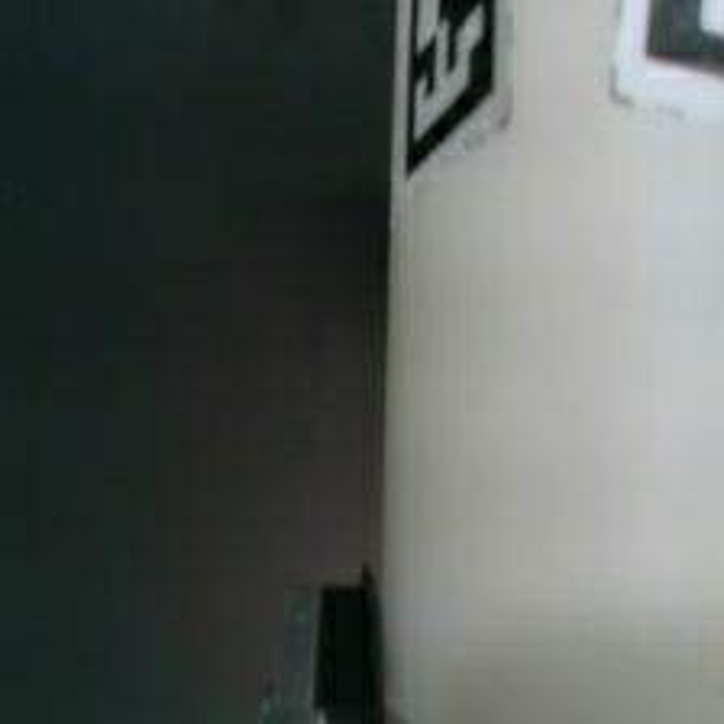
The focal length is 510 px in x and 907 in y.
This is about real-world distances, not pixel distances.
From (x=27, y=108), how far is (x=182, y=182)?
4.8cm

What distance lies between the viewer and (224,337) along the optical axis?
17.2cm

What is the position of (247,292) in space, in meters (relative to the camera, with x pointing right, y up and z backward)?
(-0.040, 0.012, -0.172)

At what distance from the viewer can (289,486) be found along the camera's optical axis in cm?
17.9

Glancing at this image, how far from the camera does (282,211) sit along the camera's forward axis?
0.172 m

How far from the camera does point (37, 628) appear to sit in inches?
6.70

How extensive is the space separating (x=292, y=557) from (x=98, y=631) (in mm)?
66

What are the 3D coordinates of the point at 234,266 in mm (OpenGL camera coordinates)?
(-45, 17, -171)

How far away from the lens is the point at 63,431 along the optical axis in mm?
167

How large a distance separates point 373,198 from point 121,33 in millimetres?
85

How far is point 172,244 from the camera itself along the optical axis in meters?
0.168

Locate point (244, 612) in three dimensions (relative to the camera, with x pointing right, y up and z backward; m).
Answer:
(-0.043, -0.051, -0.180)

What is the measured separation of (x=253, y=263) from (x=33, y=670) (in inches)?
4.19

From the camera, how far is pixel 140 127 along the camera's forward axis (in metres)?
0.164

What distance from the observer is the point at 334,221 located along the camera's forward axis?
17.5 centimetres

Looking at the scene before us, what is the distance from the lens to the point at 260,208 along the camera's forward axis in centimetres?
17.1

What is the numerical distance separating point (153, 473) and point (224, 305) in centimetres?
4.0

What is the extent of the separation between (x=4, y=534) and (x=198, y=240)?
0.272 ft
